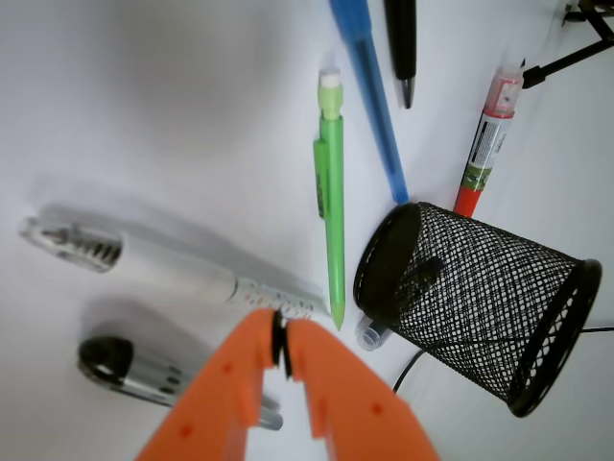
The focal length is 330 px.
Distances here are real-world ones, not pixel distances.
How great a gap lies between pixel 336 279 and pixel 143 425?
99 mm

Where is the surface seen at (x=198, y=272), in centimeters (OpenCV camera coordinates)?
(-3.3, 1.0, 8.9)

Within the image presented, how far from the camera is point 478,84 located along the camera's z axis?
0.230 meters

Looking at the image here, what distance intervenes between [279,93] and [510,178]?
50.4 centimetres

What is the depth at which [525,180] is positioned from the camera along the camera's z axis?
490 mm

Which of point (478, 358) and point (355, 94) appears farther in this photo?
point (478, 358)

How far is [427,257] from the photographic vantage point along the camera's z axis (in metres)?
0.181

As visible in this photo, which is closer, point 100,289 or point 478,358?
point 100,289

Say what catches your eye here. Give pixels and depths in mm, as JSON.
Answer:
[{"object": "white pen", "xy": [173, 269], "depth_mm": 82}, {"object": "silver pen", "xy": [144, 365], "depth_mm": 86}]

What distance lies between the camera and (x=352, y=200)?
6.17 inches

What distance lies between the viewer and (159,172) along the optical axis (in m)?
0.079

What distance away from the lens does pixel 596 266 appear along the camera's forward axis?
0.153 m

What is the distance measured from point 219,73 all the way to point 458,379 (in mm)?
852

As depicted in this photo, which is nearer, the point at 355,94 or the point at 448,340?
the point at 355,94

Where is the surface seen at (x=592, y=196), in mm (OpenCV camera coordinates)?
(377, -55, 448)

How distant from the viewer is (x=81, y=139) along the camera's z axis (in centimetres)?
6.4

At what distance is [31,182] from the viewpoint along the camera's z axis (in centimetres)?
6.1

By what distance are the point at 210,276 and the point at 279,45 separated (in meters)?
0.067
